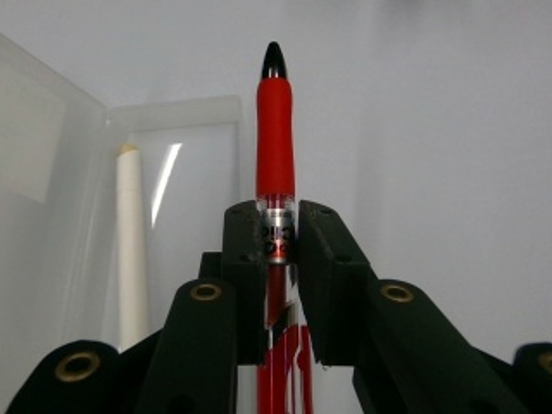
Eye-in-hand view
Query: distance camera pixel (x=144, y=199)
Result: 19.3 centimeters.
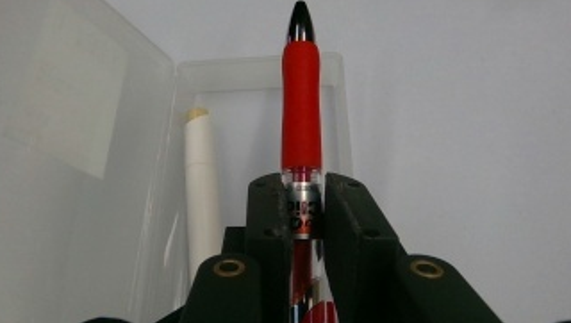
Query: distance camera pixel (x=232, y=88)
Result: 18.5 centimeters.
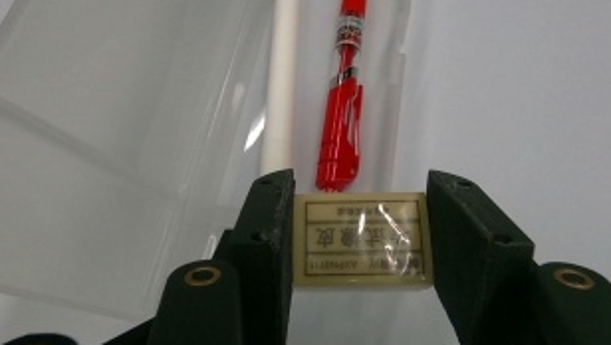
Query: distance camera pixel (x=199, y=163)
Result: 18.9 centimeters.
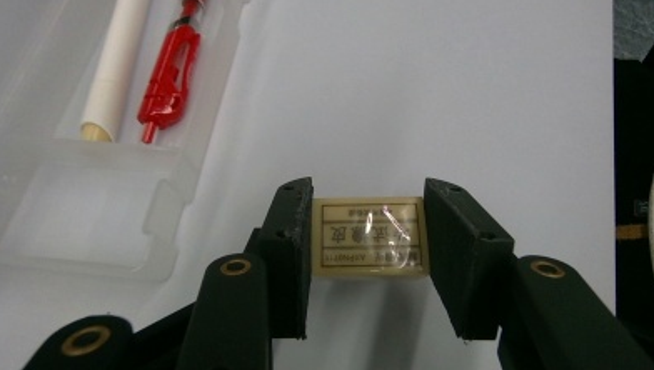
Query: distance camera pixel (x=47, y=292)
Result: 13.0 centimeters.
